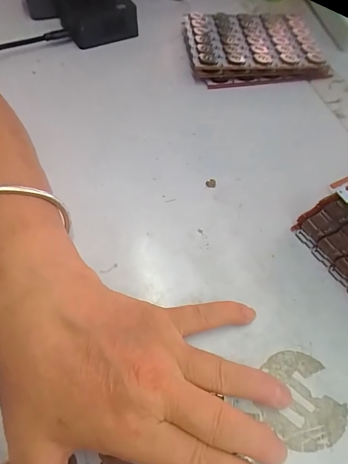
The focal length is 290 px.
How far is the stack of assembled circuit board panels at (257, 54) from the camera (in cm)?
34.8
